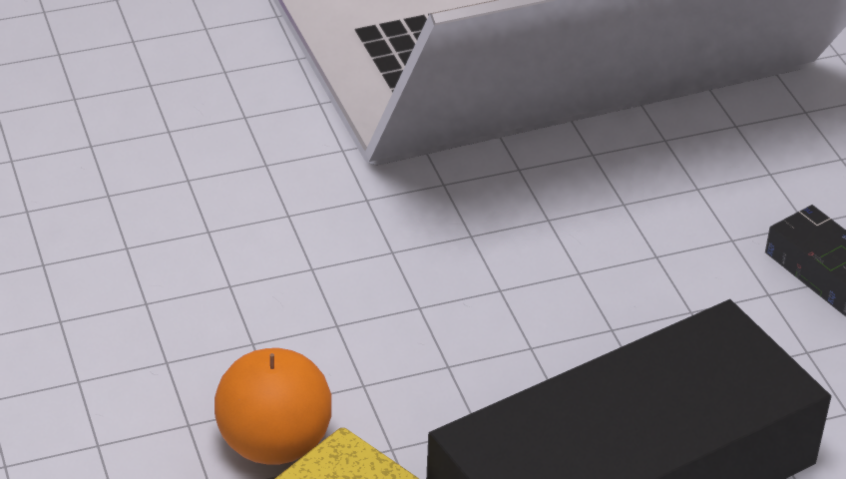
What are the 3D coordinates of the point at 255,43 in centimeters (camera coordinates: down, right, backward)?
(-14.2, -12.1, -149.8)

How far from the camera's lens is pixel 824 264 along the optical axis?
4.274 ft

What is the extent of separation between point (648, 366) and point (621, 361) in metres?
0.016

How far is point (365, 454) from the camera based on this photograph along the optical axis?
1.165 m

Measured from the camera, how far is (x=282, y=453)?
45.95 inches

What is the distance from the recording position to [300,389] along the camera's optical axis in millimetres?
1163

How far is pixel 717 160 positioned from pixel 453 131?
0.184m

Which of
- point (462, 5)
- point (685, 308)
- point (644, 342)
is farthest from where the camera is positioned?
point (462, 5)

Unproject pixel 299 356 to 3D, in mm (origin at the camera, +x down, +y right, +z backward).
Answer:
(67, -70, -1183)

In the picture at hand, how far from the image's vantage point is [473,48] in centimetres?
125.3

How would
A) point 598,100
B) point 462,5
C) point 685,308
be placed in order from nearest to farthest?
point 685,308
point 598,100
point 462,5

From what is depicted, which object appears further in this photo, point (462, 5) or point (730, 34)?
point (462, 5)

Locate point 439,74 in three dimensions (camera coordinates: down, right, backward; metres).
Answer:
(-0.102, 0.010, -1.277)

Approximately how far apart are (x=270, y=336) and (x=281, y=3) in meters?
0.337

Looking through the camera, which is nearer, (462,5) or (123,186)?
(123,186)

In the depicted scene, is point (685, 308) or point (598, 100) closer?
point (685, 308)

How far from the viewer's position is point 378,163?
55.00 inches

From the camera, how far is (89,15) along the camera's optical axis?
4.980 feet

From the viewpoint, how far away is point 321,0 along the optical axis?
1520 millimetres

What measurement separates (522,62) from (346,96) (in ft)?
0.580

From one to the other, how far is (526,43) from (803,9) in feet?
0.714

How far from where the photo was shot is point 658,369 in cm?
118.1

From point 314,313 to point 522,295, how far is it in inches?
5.19
